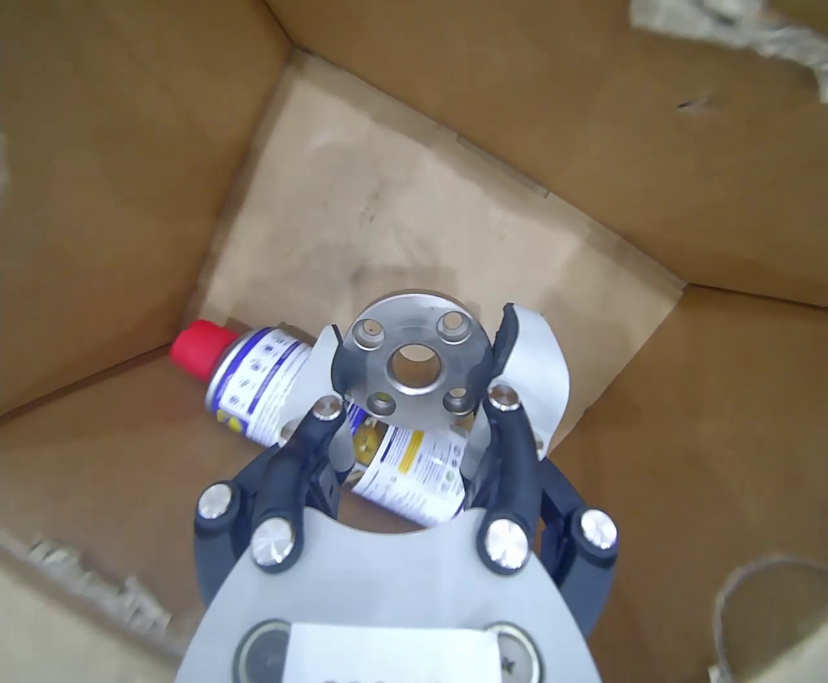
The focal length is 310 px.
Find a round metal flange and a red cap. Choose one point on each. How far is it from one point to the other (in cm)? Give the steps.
Round metal flange: at (403, 326), depth ≈ 10.7 cm
Red cap: at (196, 349), depth ≈ 17.9 cm
Gap in the image plane ≈ 12.0 cm
Depth gap = 17.9 − 10.7 = 7.2 cm
Distance = √(gap in the image plane² + depth gap²) = √(12.0² + 7.2²) = 14.0 cm
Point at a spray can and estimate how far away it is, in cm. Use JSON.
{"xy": [403, 470], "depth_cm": 16.9}
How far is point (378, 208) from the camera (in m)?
0.196
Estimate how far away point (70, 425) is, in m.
0.139
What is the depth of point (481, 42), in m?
0.097
